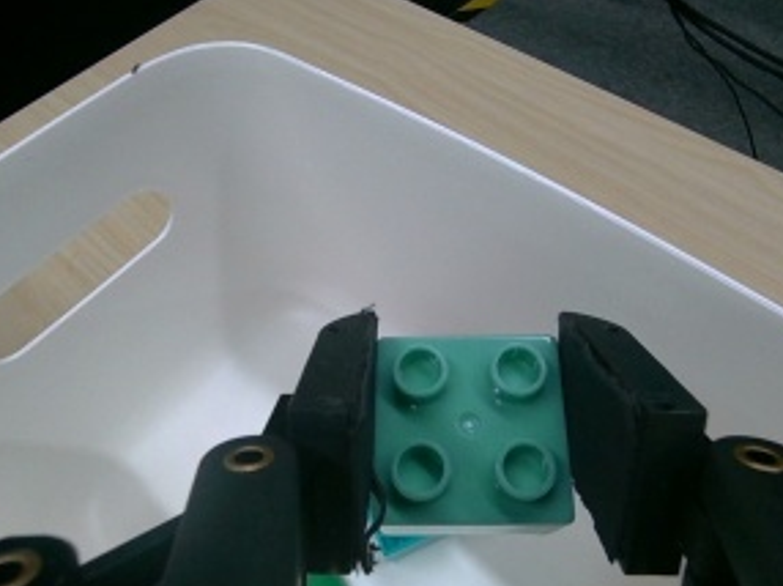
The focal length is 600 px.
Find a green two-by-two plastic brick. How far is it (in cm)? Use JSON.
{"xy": [469, 409], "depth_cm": 9.8}
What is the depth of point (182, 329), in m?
0.265
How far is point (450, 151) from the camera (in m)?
0.172
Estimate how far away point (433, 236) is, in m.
0.210
